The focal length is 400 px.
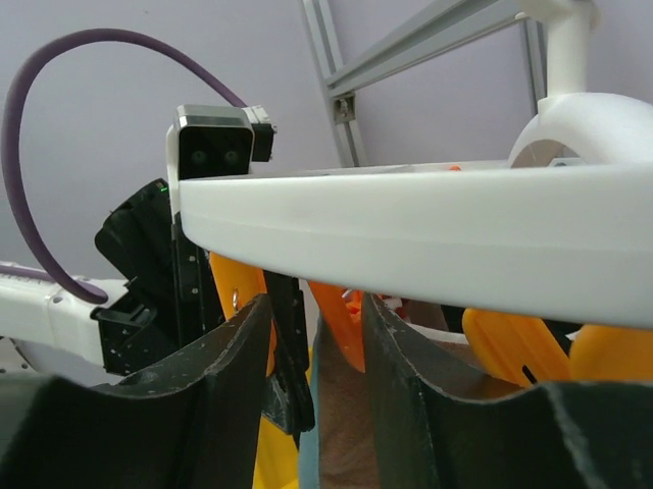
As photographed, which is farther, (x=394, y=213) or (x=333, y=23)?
(x=333, y=23)

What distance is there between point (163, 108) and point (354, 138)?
296mm

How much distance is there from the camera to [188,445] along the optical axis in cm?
5.3

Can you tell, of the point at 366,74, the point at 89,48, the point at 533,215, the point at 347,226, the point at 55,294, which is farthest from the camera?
the point at 89,48

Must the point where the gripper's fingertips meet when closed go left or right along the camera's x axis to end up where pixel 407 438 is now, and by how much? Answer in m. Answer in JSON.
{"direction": "right", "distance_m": 0.018}

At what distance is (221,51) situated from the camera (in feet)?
1.96

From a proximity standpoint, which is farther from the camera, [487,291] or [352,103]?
[352,103]

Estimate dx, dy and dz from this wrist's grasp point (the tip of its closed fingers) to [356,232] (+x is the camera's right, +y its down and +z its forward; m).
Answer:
(0.010, -0.023, -0.064)

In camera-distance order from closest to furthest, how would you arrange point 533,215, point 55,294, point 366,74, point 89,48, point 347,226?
point 533,215 → point 347,226 → point 55,294 → point 366,74 → point 89,48

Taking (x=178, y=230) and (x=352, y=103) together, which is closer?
(x=178, y=230)

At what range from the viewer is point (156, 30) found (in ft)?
1.88

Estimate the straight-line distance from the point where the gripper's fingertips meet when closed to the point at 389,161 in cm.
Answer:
56.6

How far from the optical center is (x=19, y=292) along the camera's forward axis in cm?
33.0

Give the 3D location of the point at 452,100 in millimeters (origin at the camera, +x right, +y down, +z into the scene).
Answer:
(209, -245, 658)

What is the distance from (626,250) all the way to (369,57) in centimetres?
37.9

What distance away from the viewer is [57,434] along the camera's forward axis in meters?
0.03

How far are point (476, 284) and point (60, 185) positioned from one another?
0.70 meters

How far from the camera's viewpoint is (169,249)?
28.0cm

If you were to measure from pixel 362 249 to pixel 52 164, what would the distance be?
0.68 meters

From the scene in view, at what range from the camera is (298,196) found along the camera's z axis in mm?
95

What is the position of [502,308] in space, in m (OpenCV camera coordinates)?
(0.031, 0.011, 0.070)

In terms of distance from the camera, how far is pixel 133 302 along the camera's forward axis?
0.32m

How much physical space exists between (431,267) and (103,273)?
70.6cm

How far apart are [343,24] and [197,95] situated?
246 mm

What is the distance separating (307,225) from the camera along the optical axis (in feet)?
0.31

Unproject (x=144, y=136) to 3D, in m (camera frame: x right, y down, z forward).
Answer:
(-0.280, -0.172, 0.611)

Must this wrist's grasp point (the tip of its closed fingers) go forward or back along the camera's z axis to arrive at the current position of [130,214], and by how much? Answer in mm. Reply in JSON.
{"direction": "forward", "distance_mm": 125}
